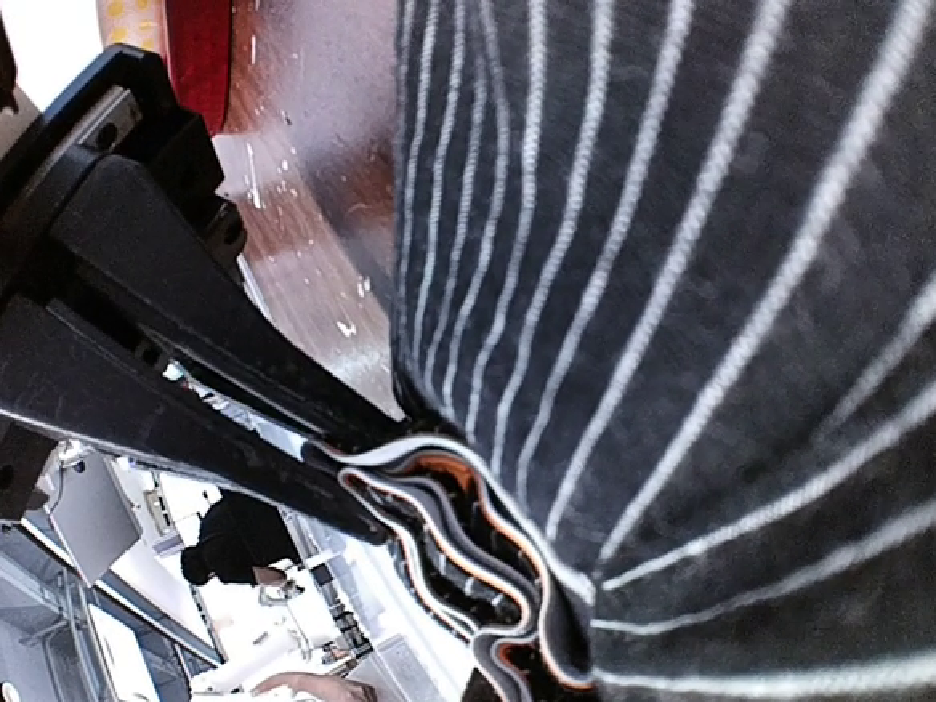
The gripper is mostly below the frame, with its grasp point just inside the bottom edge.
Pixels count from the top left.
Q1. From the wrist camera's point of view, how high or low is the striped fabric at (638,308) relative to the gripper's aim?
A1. For the arm to point straight at the striped fabric at (638,308), its up/down shift in the gripper's own frame is 2.8 inches up.

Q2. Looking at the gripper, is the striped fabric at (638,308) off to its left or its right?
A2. Compared with the jaws, the striped fabric at (638,308) is off to the right.

